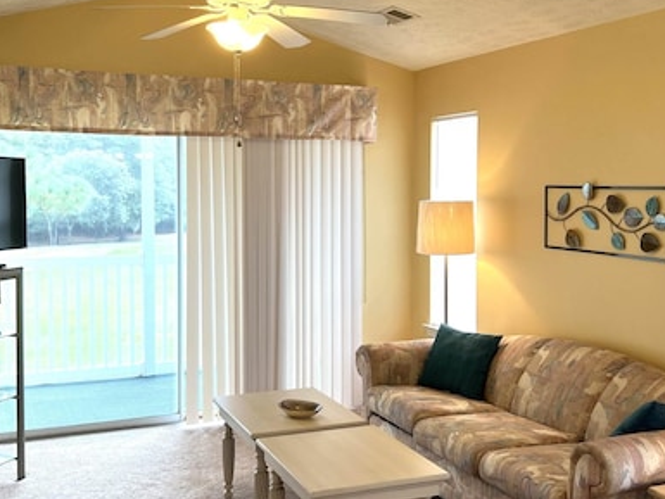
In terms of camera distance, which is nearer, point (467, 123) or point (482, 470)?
point (482, 470)

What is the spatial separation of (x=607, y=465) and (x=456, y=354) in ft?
5.85

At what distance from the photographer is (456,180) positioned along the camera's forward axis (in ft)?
18.4

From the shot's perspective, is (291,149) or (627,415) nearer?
(627,415)

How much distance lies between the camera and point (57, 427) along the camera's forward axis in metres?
5.18

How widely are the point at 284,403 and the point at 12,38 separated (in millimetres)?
2811

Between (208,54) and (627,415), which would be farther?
(208,54)

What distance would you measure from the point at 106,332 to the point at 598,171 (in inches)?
162

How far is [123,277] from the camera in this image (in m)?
6.39

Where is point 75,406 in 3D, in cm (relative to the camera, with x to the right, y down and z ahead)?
(-190, 116, 575)

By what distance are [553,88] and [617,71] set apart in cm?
47

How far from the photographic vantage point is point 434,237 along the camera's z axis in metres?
4.93

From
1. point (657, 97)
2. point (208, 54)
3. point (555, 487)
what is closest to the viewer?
point (555, 487)

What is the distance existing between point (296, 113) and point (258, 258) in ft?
3.38

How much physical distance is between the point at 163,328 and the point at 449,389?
287 centimetres

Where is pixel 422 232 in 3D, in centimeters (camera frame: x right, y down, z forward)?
(57, -11, 502)

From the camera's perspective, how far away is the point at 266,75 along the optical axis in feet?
17.6

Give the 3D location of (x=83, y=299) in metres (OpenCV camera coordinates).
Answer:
(-2.02, 0.41, 6.30)

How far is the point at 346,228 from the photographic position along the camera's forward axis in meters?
5.62

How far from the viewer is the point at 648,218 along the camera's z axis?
12.7 ft

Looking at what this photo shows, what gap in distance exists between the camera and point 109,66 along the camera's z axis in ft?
16.1

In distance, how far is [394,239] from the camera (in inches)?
232

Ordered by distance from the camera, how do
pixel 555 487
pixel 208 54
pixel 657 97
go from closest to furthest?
1. pixel 555 487
2. pixel 657 97
3. pixel 208 54
